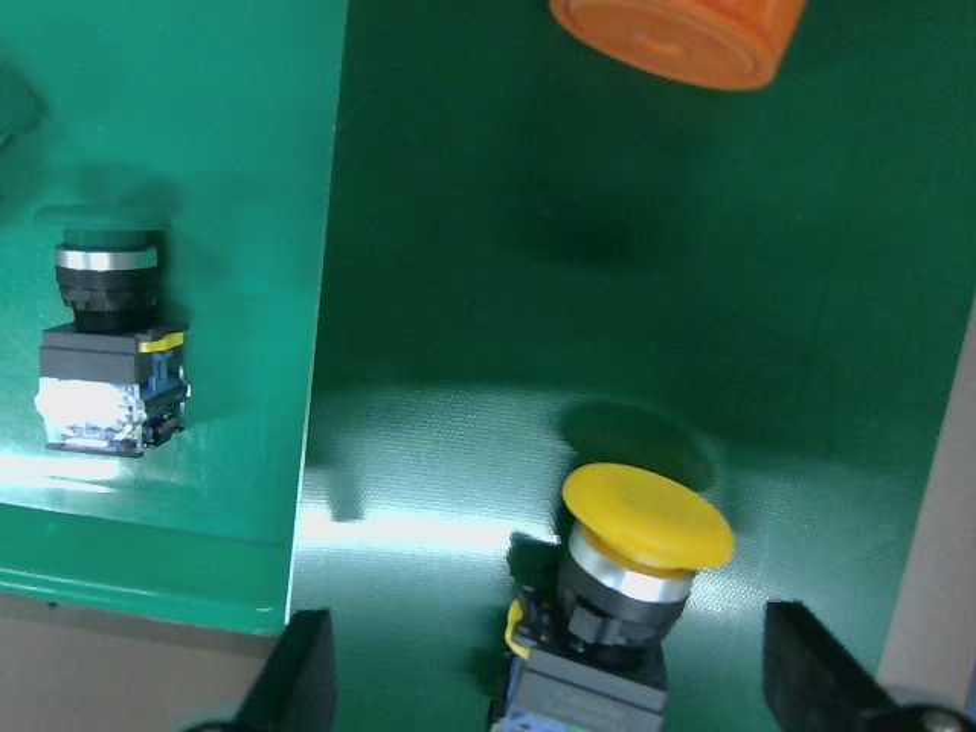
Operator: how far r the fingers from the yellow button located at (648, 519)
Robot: 0.034 meters.
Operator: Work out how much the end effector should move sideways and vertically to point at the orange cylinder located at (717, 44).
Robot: Right by 0.028 meters; up by 0.117 meters.
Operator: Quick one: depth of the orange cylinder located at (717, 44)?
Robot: 0.124 meters.
